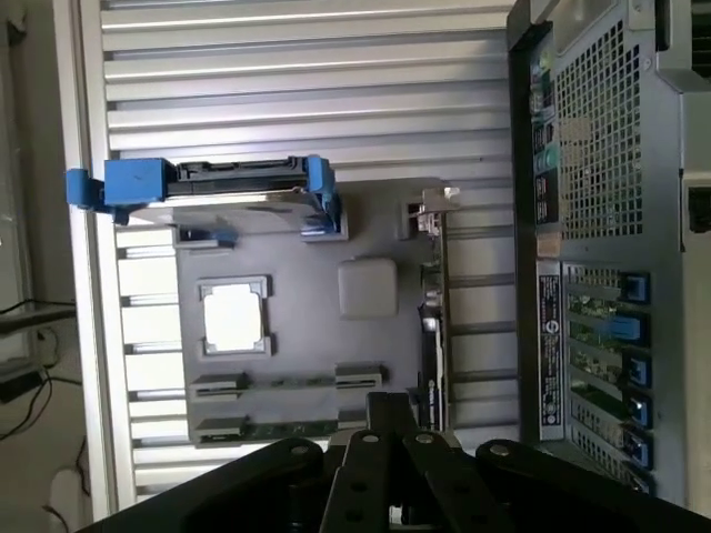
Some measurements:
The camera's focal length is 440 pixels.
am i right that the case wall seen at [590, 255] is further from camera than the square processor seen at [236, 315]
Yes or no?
no
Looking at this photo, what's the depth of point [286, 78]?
355 mm
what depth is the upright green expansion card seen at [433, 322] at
279 mm
